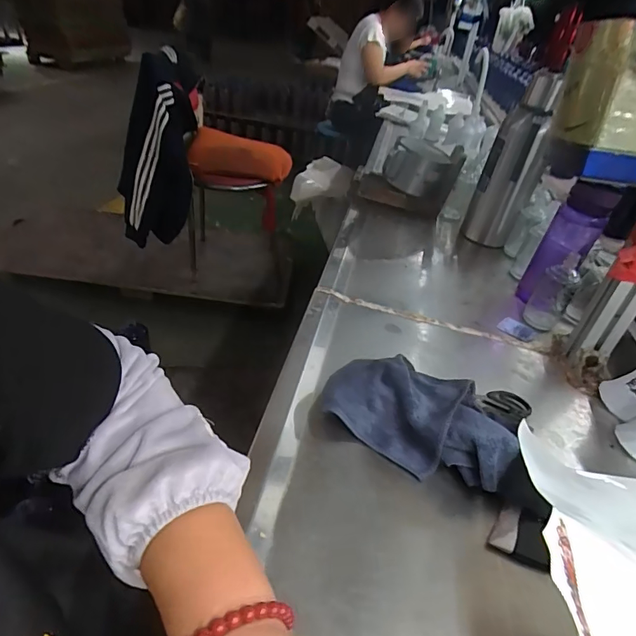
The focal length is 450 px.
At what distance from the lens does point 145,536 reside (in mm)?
260

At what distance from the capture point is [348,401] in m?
0.476

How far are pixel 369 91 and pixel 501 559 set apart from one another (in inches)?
102.52

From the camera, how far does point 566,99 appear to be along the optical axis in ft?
1.584

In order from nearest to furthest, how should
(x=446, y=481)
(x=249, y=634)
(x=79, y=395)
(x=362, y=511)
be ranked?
(x=249, y=634) → (x=79, y=395) → (x=362, y=511) → (x=446, y=481)

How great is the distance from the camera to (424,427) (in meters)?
0.448

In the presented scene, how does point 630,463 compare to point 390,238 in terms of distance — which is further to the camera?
point 390,238

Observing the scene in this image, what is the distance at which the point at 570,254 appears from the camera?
677mm

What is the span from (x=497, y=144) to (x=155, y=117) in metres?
1.092

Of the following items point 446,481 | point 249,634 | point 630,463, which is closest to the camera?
point 249,634

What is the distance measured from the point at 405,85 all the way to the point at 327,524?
2.720 m

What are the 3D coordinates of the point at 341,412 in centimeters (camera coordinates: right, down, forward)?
(2.5, 10.0, 47.1)

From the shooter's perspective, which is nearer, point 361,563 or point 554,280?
point 361,563

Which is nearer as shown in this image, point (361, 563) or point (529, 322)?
point (361, 563)

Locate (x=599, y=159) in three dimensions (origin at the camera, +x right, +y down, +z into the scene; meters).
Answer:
(0.287, -0.161, 0.454)

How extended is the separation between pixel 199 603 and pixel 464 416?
1.013 feet

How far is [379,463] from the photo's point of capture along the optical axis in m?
0.453

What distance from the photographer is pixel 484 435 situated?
0.416 meters

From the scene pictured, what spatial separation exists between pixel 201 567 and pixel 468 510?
28.5cm

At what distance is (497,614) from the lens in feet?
1.141

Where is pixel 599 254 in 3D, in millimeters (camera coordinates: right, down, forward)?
(509, -115, 806)

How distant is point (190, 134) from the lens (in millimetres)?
1489

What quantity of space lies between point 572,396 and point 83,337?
59.8cm
